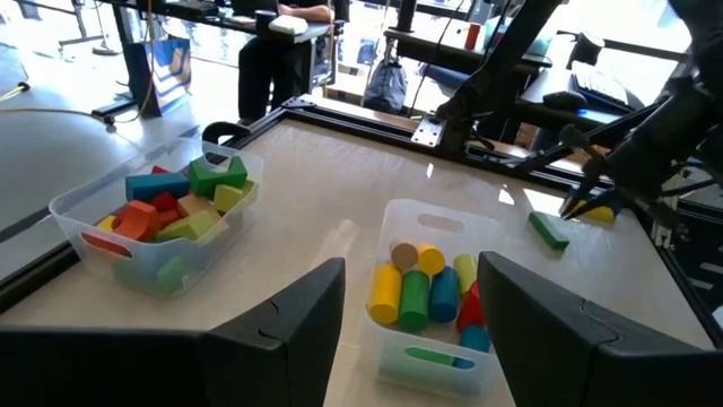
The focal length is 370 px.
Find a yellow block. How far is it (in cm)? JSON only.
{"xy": [382, 305], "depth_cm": 36.8}
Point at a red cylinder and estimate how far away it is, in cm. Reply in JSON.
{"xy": [470, 317], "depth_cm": 36.3}
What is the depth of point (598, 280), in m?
0.499
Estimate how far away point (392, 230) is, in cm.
42.6
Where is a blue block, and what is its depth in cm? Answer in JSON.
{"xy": [144, 187], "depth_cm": 40.2}
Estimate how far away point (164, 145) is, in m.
0.479
